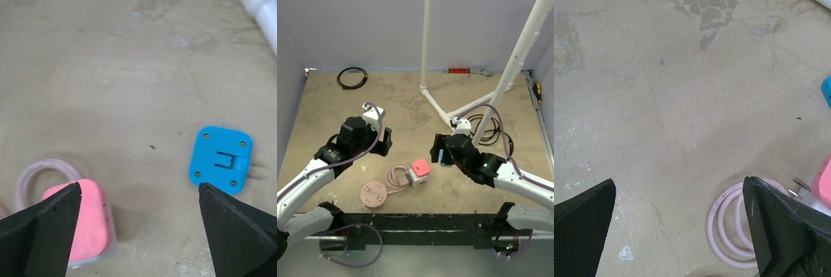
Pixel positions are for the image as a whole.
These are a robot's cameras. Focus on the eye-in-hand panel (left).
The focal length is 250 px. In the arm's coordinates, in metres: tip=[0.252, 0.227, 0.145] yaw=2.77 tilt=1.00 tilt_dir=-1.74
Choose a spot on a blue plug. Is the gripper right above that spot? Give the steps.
Blue plug: pixel (221, 159)
Going straight down, the gripper lands at: (178, 184)
Error right in the picture ≈ 0.047 m
Error up in the picture ≈ 0.025 m
Picture right, in the arm's axes = (cos(yaw), sin(yaw)) = (cos(2.77), sin(2.77)) = (-0.932, 0.363)
Picture up, in the arm's axes = (-sin(yaw), cos(yaw)) = (-0.363, -0.932)
Move = error right · picture right + error up · picture up = 0.047 · (-0.932, 0.363) + 0.025 · (-0.363, -0.932) = (-0.053, -0.006) m
Goal = tip + move = (0.252, 0.227) + (-0.053, -0.006) = (0.199, 0.221) m
Distance to move = √((-0.053)² + (-0.006)²) = 0.053 m
Lined up (within 0.02 m)? 0.053 ≥ 0.02, so no
